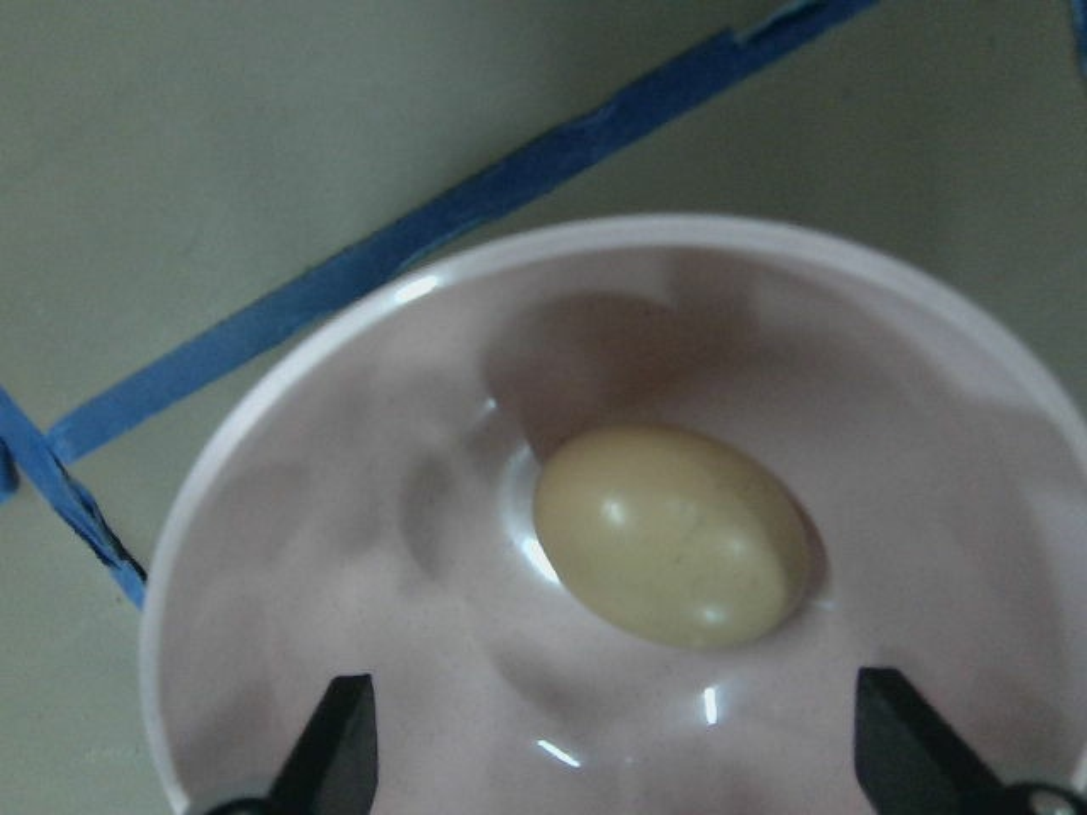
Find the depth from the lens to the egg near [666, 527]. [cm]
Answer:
15.7 cm
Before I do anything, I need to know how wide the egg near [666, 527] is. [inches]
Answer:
2.4 in
